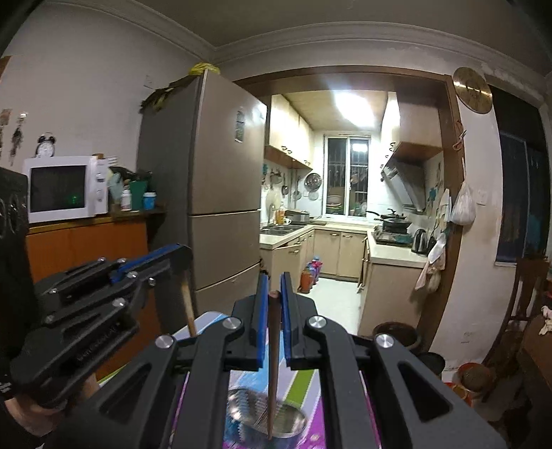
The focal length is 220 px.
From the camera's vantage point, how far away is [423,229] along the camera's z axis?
5.268ft

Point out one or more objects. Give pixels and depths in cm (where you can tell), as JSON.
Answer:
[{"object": "tall brown fridge", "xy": [217, 185], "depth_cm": 99.3}, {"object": "striped tablecloth", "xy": [302, 384], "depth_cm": 45.5}, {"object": "orange cabinet", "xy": [86, 249]}, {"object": "wooden chair", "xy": [522, 313]}, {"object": "white microwave", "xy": [65, 189]}, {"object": "slotted round metal holder", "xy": [262, 416]}]

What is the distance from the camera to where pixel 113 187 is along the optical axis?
0.762 metres

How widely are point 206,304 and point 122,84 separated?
140.9cm

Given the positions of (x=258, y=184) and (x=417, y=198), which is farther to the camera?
(x=417, y=198)

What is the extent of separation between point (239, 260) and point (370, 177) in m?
2.856

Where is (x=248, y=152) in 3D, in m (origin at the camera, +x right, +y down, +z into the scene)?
(-0.155, -0.409, 1.182)

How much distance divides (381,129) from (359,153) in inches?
23.87

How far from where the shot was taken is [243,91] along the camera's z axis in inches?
41.17

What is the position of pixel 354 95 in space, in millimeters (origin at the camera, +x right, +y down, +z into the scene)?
(855, -1404, 1947)

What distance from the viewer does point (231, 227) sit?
3.673ft

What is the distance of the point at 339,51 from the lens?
1141mm

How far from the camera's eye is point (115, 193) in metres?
0.772

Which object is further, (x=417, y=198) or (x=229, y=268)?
(x=417, y=198)

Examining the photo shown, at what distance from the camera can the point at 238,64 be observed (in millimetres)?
1456

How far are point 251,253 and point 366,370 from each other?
1.278 metres

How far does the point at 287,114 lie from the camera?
7.476 ft

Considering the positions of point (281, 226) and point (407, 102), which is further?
point (281, 226)
